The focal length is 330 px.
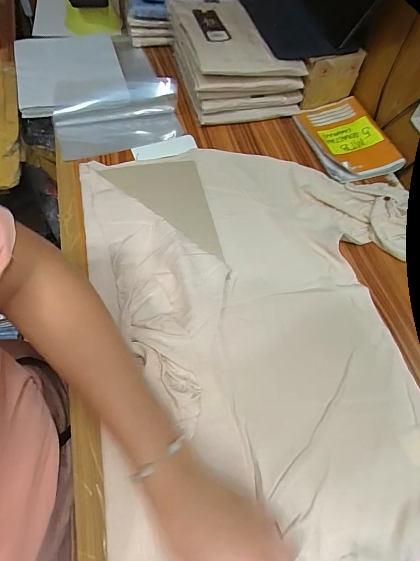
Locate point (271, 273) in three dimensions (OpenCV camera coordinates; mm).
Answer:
(94, -10, 496)

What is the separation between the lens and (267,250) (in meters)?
0.52

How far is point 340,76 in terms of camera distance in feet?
2.14

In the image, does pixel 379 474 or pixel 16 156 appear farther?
pixel 16 156

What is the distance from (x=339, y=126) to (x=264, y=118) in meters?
0.15

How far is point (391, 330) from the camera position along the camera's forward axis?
0.47 meters

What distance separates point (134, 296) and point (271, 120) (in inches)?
19.19

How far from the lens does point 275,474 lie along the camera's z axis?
0.37 meters

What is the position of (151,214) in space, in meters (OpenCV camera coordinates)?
(-0.093, -0.104, 0.518)

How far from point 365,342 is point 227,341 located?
0.19 m

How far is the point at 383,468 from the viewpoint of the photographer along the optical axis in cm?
37.7

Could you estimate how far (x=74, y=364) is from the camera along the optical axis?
0.870ft

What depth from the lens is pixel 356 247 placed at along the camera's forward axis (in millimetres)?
535

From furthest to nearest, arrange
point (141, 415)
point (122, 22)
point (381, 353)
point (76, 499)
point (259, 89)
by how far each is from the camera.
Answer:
point (122, 22), point (259, 89), point (381, 353), point (76, 499), point (141, 415)

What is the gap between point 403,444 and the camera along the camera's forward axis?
0.39m

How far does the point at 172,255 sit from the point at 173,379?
0.17 meters

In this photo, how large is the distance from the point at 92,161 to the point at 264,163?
31.1 centimetres

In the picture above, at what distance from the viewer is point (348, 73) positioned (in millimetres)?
650

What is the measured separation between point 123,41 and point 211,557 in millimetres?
970

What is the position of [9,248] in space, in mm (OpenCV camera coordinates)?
(-146, -23, 237)

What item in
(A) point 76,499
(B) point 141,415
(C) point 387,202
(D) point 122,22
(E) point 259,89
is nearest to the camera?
(B) point 141,415

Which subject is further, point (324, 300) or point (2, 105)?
point (2, 105)

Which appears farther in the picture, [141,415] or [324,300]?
[324,300]
